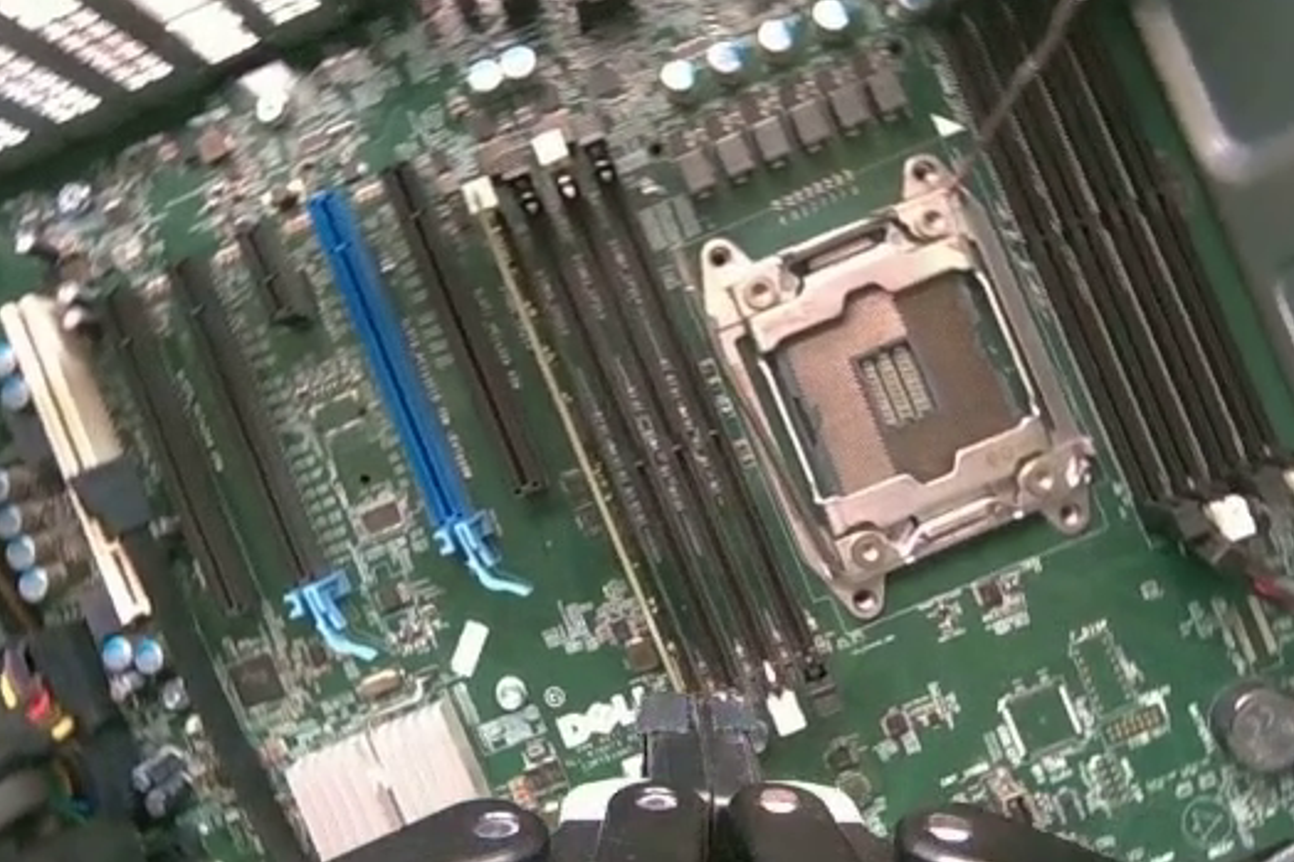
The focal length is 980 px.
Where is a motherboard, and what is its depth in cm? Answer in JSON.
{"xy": [732, 309], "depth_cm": 24.9}
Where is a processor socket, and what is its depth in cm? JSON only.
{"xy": [887, 359], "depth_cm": 24.7}
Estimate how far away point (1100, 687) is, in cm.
24.6
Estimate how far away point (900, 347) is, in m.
0.247
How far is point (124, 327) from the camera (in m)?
0.250
